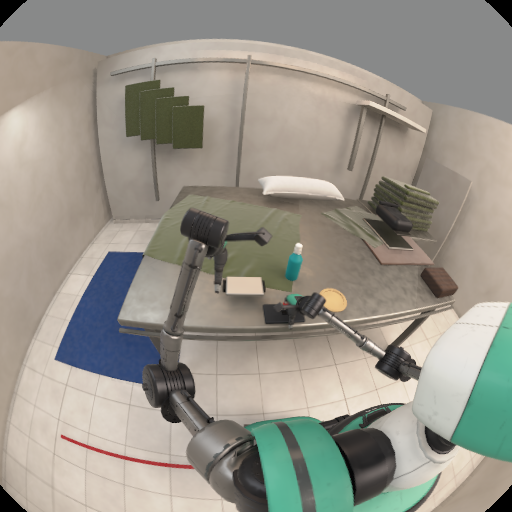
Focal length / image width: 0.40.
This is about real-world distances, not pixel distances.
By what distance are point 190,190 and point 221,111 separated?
3.476 feet

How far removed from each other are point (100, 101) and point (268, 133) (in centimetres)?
216.5

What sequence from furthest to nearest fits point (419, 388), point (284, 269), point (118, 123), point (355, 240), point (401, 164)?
point (401, 164) → point (118, 123) → point (355, 240) → point (284, 269) → point (419, 388)

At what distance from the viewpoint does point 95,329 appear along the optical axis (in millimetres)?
1309

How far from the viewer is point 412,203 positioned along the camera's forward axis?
1.45 meters

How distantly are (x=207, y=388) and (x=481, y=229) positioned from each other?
3.38 metres

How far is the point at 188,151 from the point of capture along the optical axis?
84.18 inches

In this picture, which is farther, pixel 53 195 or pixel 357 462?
pixel 53 195

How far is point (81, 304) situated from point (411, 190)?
3.24m

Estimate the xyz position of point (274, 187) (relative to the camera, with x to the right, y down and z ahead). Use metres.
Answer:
(0.147, -0.544, 1.579)

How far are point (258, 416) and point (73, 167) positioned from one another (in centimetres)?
303.0

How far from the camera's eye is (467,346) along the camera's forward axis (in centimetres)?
8.8

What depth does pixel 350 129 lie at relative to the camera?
6.793 feet

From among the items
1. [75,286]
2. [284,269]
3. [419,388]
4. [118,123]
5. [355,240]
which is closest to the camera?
[419,388]

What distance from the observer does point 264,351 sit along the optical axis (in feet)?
4.73

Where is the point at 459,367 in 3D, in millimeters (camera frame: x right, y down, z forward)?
(146, 80, 81)

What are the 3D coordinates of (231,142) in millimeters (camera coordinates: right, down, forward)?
(-283, -1309, 2132)

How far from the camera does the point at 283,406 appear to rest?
111.3 cm

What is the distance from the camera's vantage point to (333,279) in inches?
39.01

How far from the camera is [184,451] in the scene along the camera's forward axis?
79.3cm

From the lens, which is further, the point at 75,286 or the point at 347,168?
the point at 347,168

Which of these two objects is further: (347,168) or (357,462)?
(347,168)

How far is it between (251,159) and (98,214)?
226.1cm
